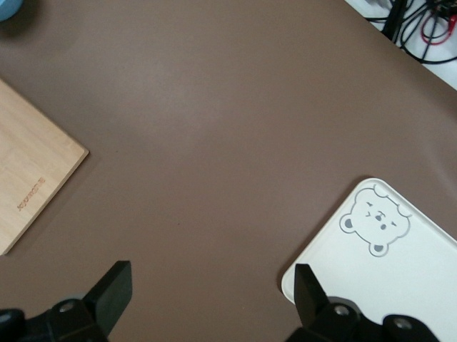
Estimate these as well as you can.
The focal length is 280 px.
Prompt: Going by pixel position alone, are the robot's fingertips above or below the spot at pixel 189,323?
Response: Above.

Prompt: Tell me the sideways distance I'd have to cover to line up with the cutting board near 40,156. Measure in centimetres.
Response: 31.6 centimetres to the left.

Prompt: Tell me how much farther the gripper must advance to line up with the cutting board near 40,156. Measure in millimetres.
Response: 312 millimetres.

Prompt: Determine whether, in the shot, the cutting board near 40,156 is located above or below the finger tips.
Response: Above.

